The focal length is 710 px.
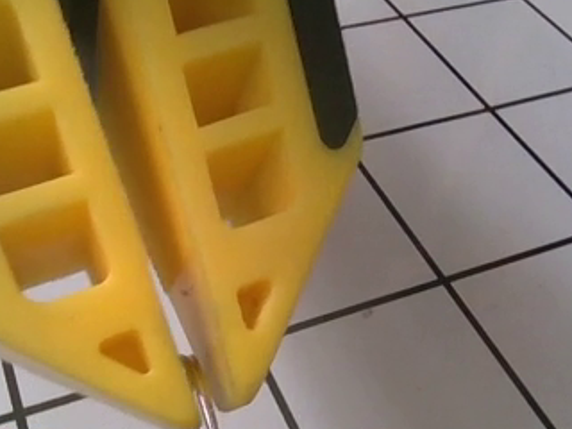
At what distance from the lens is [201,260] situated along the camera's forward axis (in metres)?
0.09

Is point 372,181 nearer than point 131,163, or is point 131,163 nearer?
point 131,163

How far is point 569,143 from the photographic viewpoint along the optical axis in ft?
1.40

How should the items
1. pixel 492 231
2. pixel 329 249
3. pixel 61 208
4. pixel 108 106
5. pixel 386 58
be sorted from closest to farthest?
pixel 61 208, pixel 108 106, pixel 329 249, pixel 492 231, pixel 386 58

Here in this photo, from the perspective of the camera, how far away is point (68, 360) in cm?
7.9

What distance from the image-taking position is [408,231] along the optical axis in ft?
1.19

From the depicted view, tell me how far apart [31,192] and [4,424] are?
218mm

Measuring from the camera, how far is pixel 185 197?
3.33 inches

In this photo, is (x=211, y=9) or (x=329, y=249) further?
(x=329, y=249)

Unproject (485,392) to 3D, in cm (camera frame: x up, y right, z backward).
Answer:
(-7.5, 8.4, -30.5)

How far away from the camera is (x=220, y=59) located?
0.285 feet

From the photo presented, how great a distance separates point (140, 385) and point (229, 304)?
0.048 ft

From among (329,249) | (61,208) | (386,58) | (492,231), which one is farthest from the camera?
(386,58)

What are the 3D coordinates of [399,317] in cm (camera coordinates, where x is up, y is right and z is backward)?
(-4.7, 5.1, -32.5)

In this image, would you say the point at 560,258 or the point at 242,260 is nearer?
the point at 242,260

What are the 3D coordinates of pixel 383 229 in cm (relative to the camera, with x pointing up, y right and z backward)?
(-0.8, 4.8, -36.0)

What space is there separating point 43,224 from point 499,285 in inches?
11.73

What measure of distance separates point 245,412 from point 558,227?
197 mm

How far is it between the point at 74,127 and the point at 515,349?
0.929ft

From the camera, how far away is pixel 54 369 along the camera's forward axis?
3.10 inches

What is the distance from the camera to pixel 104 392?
81 millimetres

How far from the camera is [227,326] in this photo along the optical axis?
0.09 metres

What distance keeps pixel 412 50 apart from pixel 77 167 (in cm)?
41.5
